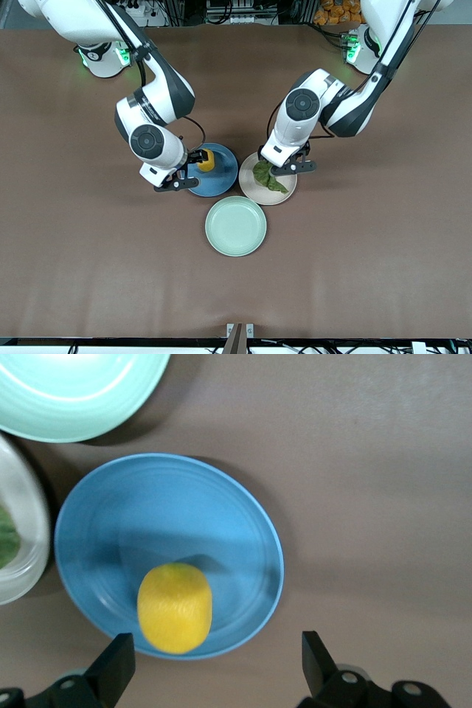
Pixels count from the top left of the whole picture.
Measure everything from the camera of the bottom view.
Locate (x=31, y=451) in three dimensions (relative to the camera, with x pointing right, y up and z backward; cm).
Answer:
(-17.3, 6.8, -23.7)

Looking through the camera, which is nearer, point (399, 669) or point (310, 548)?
point (310, 548)

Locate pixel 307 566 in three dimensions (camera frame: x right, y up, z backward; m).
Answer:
(0.062, -0.030, -0.255)

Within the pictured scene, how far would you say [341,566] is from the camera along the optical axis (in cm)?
25.3

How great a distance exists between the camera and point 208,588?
236mm

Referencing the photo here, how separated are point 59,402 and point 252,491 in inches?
6.18

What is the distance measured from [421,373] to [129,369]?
20.0 centimetres

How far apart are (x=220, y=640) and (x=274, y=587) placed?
0.08 m

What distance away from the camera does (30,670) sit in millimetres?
337

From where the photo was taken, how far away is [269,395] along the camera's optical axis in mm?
207

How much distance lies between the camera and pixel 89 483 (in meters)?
0.21

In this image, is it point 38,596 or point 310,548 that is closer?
point 310,548

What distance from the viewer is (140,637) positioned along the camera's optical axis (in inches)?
11.11

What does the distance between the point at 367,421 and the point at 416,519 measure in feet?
0.30

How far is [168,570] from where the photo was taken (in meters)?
0.23

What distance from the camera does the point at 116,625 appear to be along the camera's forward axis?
0.919ft

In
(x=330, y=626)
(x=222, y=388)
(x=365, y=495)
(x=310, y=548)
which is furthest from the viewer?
(x=330, y=626)
